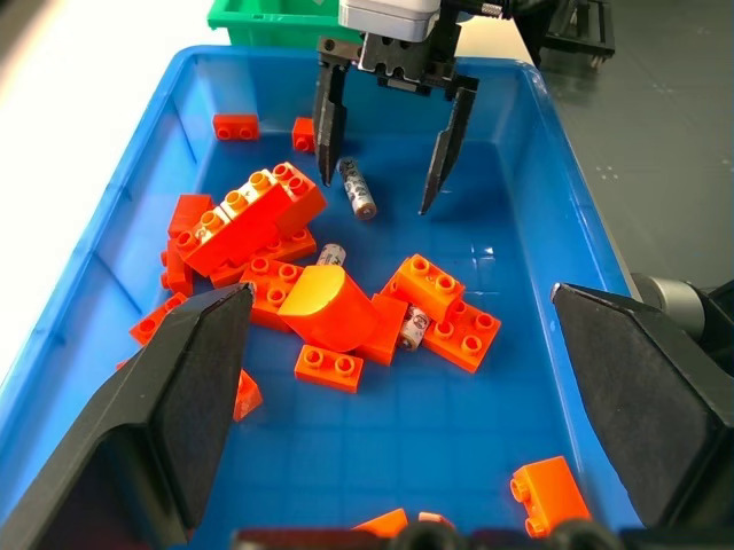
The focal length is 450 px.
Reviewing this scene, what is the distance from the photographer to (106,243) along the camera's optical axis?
0.188 metres

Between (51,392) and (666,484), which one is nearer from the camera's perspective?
(666,484)

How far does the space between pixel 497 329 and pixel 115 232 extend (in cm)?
17.8

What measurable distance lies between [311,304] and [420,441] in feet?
0.244

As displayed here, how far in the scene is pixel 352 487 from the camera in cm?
18.1

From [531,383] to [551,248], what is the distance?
6.8 cm

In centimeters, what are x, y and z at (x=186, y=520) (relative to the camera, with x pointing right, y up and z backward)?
(-2.7, -3.6, -6.8)

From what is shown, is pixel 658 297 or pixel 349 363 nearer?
pixel 349 363

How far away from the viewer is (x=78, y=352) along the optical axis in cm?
17.0

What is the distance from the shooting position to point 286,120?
0.303 m

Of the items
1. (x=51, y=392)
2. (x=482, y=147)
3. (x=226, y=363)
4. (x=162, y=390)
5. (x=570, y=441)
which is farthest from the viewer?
(x=482, y=147)

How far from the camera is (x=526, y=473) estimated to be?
17.3cm

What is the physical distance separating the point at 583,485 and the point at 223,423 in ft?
0.525

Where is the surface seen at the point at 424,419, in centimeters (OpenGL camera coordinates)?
(2.5, -6.0, -19.8)

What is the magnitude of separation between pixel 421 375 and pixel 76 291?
146 mm

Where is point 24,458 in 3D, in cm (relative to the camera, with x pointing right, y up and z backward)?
(-11.0, -5.7, -14.4)

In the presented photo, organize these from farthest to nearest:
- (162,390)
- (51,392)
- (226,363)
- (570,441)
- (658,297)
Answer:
(658,297)
(570,441)
(51,392)
(226,363)
(162,390)

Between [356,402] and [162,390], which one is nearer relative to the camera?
[162,390]

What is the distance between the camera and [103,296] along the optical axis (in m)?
0.186

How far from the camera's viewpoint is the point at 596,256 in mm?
188

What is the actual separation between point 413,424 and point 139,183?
0.169m

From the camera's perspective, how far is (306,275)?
0.205m

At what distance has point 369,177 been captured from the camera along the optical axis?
0.933ft
